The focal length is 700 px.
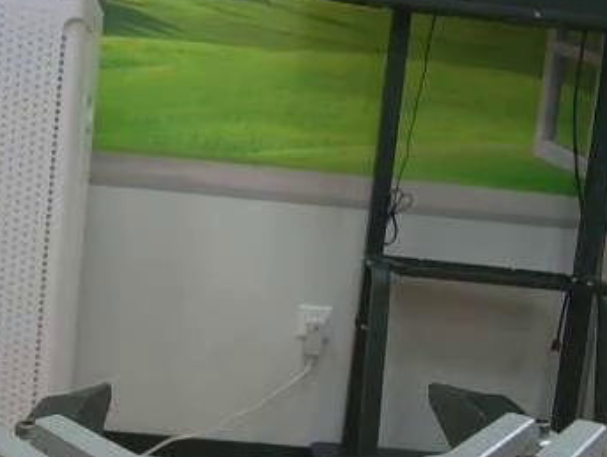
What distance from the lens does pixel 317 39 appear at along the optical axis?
5.721 ft

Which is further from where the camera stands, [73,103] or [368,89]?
[368,89]

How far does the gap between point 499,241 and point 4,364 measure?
49.05 inches

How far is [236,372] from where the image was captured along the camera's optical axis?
179.2cm

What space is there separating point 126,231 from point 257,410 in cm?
57.4

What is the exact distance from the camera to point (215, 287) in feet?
5.789

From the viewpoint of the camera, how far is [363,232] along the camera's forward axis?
180.4 cm

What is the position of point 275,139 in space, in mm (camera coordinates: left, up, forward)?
(74, 224, 1751)

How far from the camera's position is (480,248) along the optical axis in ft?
6.071

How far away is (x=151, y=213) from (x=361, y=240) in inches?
21.17

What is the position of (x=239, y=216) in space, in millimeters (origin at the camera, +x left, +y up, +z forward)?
(164, 29, 1756)

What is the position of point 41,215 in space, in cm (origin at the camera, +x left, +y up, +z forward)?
(45.6, 2.4, 117.7)

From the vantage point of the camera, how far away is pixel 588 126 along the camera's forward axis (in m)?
1.855

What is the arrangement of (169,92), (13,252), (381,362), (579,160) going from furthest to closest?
(579,160) > (169,92) > (381,362) > (13,252)

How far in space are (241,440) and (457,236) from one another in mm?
769

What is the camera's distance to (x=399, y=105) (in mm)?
1666

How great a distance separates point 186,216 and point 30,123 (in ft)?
2.047

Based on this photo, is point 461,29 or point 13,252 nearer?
point 13,252

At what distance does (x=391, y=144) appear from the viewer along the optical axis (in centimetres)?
166.8

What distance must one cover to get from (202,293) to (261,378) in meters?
0.270

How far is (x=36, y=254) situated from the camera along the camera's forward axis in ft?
3.872

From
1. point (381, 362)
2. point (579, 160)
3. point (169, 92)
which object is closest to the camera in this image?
point (381, 362)
